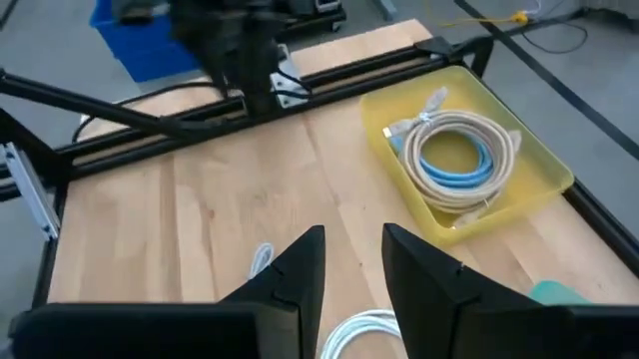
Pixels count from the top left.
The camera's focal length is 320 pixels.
Operator: depth of the blue bin located at (141, 45)
Robot: approximately 189.4 centimetres
Operator: For this photo, is the spot at (310, 26) or the spot at (321, 236) closer to the camera?
Robot: the spot at (321, 236)
Operator: If you measured from the camera, how much farther would the spot at (25, 91) be than the spot at (220, 21)?
Robot: approximately 12.7 centimetres
Operator: In this picture, how far from the camera is the spot at (128, 56)?
Robot: approximately 193.6 centimetres
Operator: Say the depth of the spot at (594, 295).
Robot: approximately 37.2 centimetres
Operator: How much distance lies between the blue bin located at (141, 45) and the spot at (578, 63), point to point?
Robot: approximately 250.3 centimetres
Operator: From the camera, how far is the spot at (578, 63)?
Robot: approximately 178.8 centimetres
Operator: What's the 3D distance the spot at (310, 26) to the spot at (128, 56)?
Robot: approximately 114.3 centimetres
